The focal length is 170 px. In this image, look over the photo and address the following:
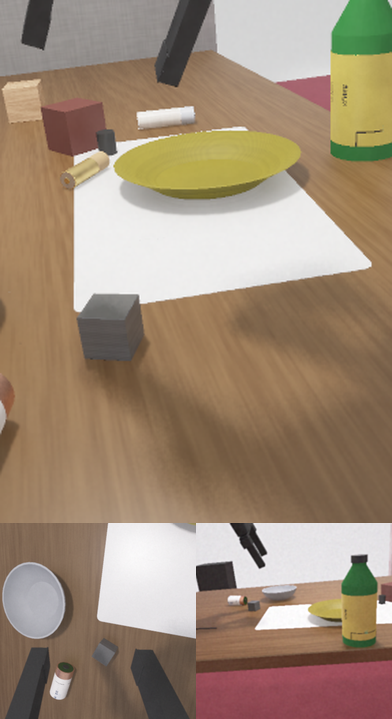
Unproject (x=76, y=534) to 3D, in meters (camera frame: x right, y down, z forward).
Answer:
(-0.034, -0.137, 0.265)

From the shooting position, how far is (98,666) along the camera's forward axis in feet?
0.983

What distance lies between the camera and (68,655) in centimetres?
31.3

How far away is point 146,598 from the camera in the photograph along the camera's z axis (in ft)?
0.838

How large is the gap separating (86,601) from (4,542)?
203mm

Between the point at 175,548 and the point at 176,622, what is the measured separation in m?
0.098

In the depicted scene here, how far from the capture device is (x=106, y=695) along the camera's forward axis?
0.307 m

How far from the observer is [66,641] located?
30.9cm

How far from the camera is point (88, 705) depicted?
1.059 ft

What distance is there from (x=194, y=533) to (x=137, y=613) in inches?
4.70

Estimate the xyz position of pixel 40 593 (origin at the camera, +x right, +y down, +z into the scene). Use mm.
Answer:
(-106, -51, 300)

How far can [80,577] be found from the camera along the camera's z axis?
0.907 feet

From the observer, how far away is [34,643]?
13.03 inches

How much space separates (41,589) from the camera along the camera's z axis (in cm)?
29.7

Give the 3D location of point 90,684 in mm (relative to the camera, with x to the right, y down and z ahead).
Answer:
(-14, 118, 311)
